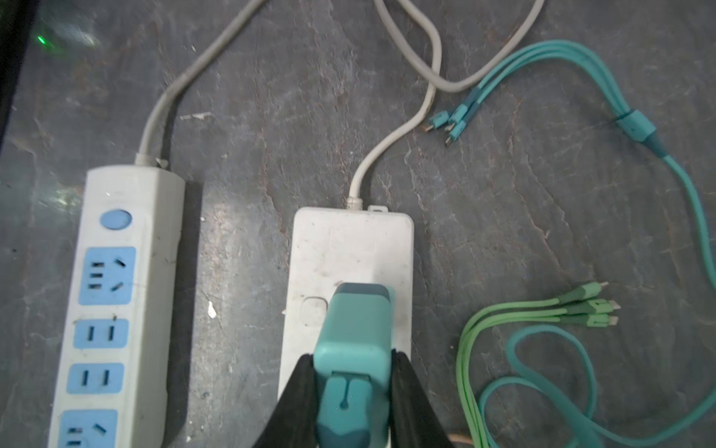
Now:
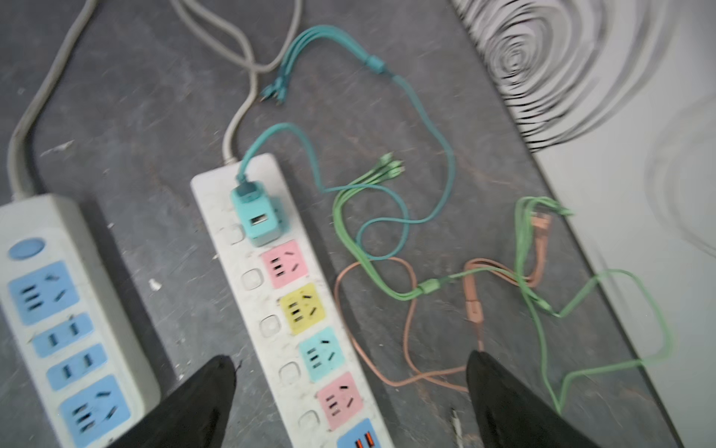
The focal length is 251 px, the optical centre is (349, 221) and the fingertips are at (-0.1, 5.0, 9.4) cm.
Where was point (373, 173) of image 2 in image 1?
[557, 305]
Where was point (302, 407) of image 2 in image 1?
out of view
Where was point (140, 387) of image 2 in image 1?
[134, 443]
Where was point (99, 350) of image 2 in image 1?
[119, 372]
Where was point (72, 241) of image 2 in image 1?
[152, 231]
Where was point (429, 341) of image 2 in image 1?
out of view
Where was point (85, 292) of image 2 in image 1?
[137, 295]
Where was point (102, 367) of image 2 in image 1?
[113, 396]
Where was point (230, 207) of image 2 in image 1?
[325, 271]
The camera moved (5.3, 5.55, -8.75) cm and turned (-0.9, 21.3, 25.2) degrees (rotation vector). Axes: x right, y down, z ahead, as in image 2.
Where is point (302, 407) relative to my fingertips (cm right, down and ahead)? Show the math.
In image 1: out of view, so can't triangulate
Depth ≈ 21.7 cm
Right of the camera ≈ -4.1 cm
Down from the camera ≈ 15.0 cm
From the fingertips = (right, down, depth) - fingertips = (-4.1, 15.0, 21.7) - (-0.1, 5.0, 9.4) = (-4.0, 10.0, 12.3) cm
Would the fingertips close on that exact spot? no
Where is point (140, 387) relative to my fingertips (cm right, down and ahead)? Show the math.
In image 1: (134, 443)
Lens distortion: small
Without the rotation = (134, 443) rotated by (0.9, -21.3, -25.2) degrees = (101, 649)
Shift in y = 649 - 387 = 262 px
Pixels from centre = 649 - 221 = 428 px
Depth = (focal length × move down - pixels from centre × move ahead) / shift = (251 × 5.55 - 428 × (-8.75)) / 262 = (1393.05 - (-3745)) / 262 = 5138.05 / 262 = 19.6 cm
Right of the camera ≈ -16.4 cm
Down from the camera ≈ 12.2 cm
From the fingertips = (right, down, depth) - fingertips = (-16.4, 12.2, 19.6) - (-0.1, 5.0, 9.4) = (-16.3, 7.2, 10.2) cm
Would the fingertips close on that exact spot? no
